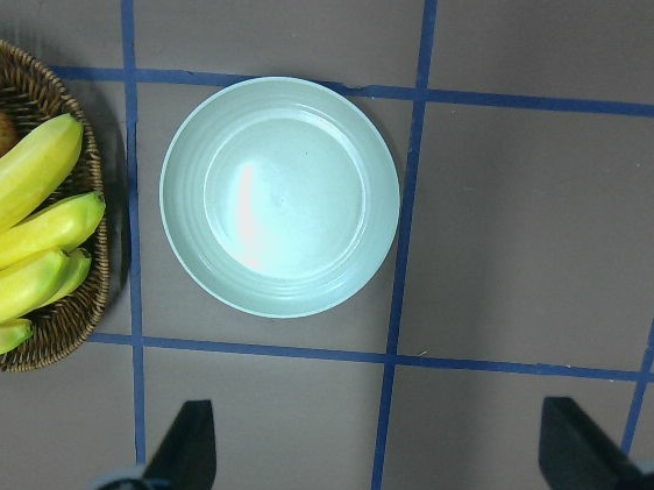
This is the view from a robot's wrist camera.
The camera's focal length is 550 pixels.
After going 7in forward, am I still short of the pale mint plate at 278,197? yes
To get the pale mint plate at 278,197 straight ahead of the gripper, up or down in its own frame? up
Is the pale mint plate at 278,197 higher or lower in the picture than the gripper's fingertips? higher
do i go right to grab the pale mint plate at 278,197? no
